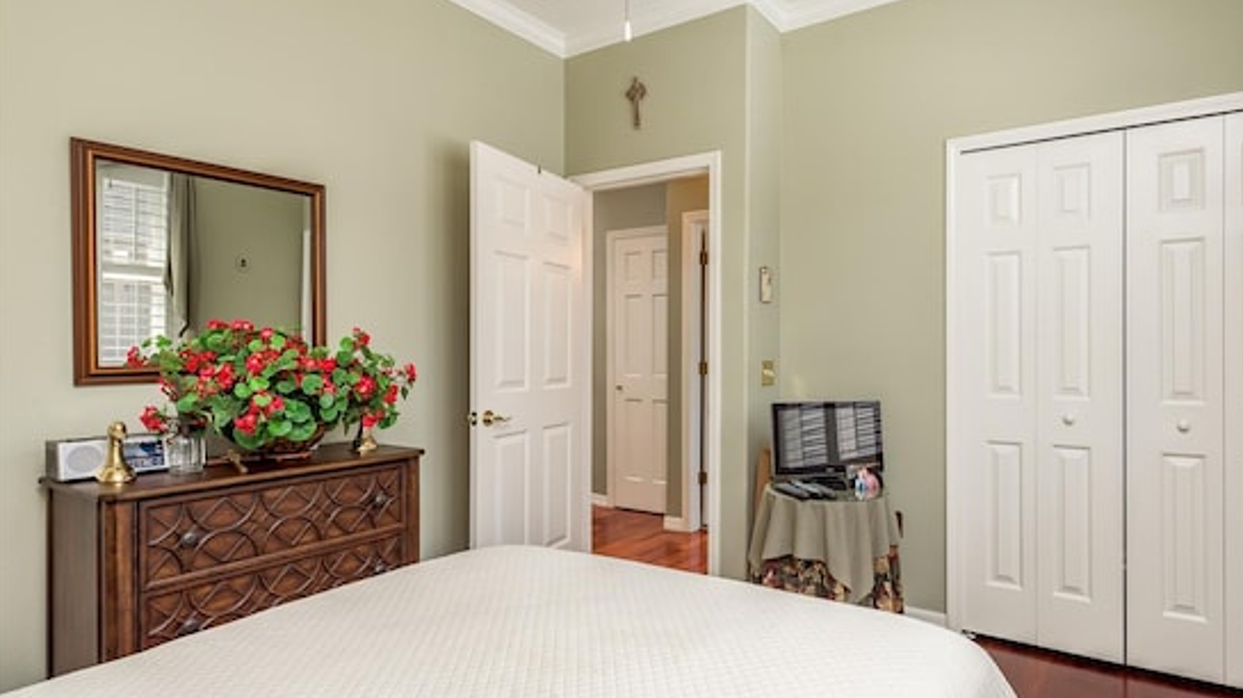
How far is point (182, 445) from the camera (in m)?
2.061
